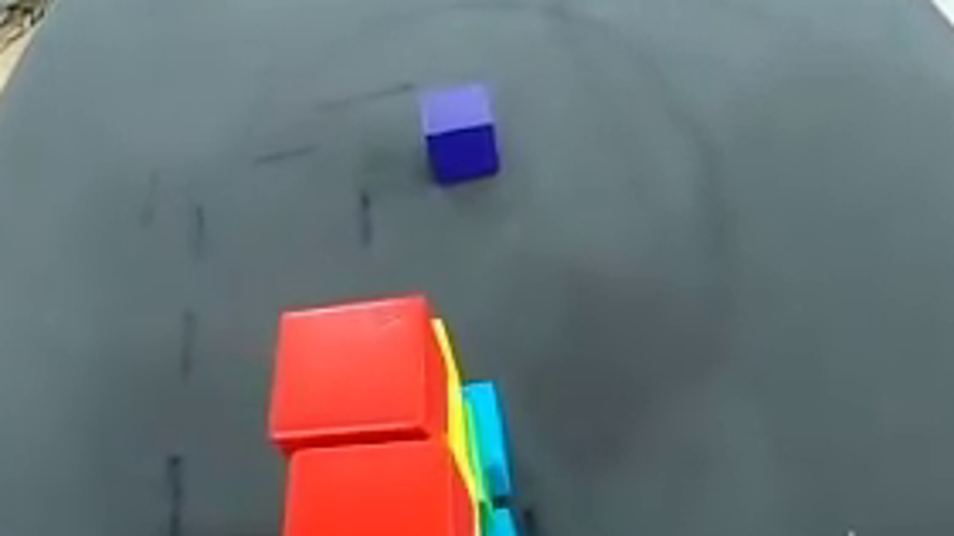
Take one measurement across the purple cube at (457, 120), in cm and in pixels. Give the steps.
Physical size ≈ 4.1 cm
Edge pixels: (452, 89), (467, 176)
Apparent size = sqrt((467 - 452)^2 + (176 - 89)^2) = 88 px
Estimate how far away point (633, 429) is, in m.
0.244
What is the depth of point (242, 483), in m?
0.260
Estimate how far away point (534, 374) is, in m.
0.263
